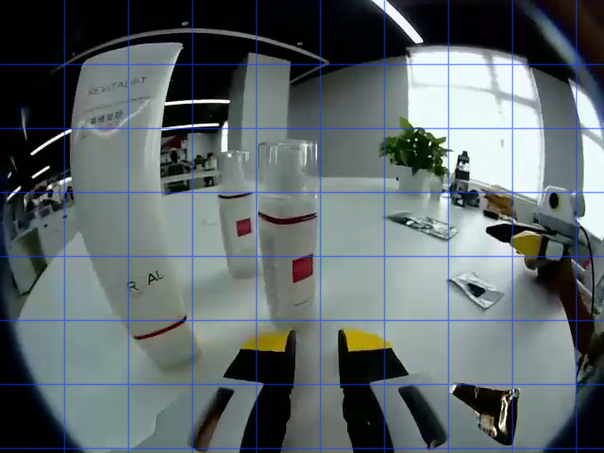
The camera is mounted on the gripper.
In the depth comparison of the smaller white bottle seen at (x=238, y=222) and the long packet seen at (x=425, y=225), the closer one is the smaller white bottle.
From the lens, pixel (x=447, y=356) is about 9.9 centimeters away.
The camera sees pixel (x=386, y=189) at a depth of 88.3 centimeters.
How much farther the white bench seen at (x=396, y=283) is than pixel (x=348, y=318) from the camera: 4.3 centimeters.
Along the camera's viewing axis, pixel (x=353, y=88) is 228.2 centimeters out.
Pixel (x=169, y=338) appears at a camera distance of 8.2 centimeters.
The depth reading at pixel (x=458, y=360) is 9.3 centimeters.
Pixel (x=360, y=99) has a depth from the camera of 227.4 centimeters.
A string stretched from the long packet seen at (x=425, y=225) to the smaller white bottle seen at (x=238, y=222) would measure 37.0 centimeters.
